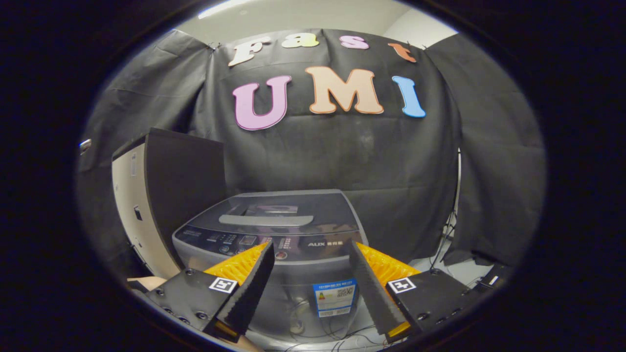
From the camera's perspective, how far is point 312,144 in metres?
0.631

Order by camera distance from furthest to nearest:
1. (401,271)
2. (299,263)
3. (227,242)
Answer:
1. (227,242)
2. (299,263)
3. (401,271)

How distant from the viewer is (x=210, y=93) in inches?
23.69

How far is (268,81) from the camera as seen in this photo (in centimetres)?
58.1

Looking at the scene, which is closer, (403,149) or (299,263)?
(299,263)

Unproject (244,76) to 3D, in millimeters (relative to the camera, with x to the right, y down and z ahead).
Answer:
(-374, -633, 586)

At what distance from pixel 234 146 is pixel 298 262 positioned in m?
0.680

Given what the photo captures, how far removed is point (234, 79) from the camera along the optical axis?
0.594 meters

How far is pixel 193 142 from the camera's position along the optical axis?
0.306 meters

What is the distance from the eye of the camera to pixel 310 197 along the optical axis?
39.5cm

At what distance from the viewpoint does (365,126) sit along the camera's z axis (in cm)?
61.1

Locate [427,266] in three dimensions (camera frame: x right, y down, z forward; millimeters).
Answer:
(805, 700, 799)

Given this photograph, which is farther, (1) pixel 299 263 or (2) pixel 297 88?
(2) pixel 297 88

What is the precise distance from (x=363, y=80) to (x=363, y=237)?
73.0 centimetres

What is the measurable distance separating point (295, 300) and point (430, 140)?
85.6 centimetres

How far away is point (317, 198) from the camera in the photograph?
1.267ft

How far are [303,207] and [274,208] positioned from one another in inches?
2.68

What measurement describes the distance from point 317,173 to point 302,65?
0.611 m

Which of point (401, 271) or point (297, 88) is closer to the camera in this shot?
point (401, 271)

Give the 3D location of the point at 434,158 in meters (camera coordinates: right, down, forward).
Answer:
(0.573, -0.134, 0.627)

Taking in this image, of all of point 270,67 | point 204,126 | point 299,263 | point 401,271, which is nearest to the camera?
point 401,271

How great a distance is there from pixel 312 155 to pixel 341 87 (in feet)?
1.208

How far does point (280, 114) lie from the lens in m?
0.611
